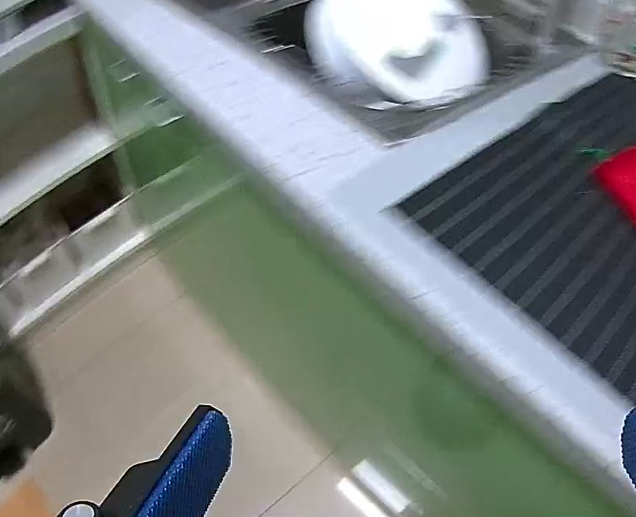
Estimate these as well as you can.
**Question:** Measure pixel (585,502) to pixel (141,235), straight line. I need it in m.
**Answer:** 1.257

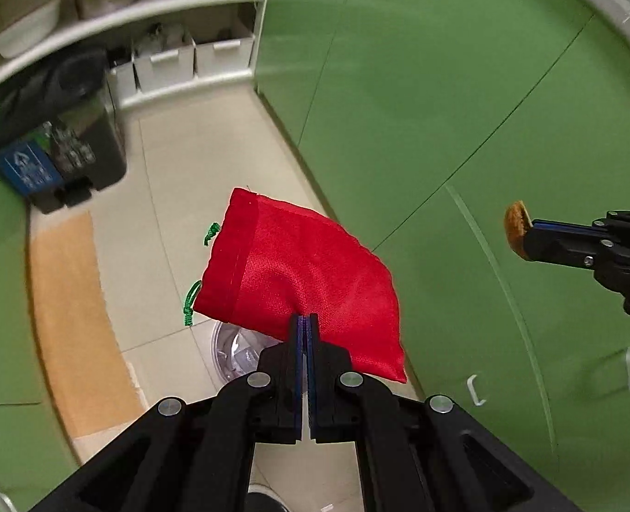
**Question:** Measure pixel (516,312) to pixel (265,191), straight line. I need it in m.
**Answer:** 0.693

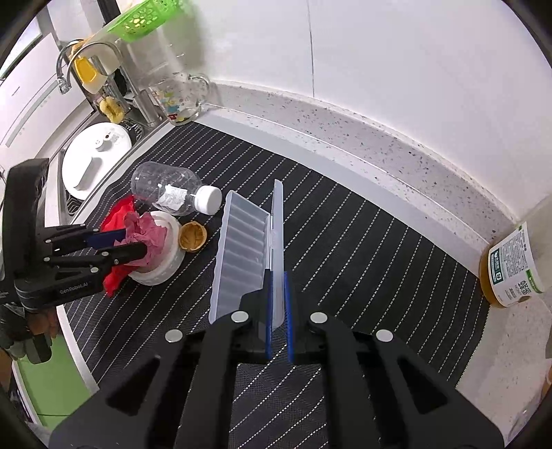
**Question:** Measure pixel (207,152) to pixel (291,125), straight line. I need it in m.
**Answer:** 0.135

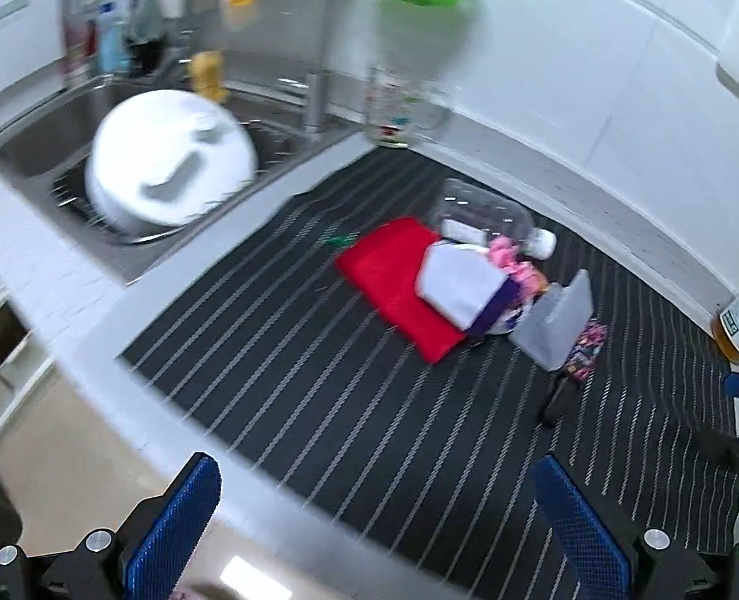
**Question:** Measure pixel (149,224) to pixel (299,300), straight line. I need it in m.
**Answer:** 0.213

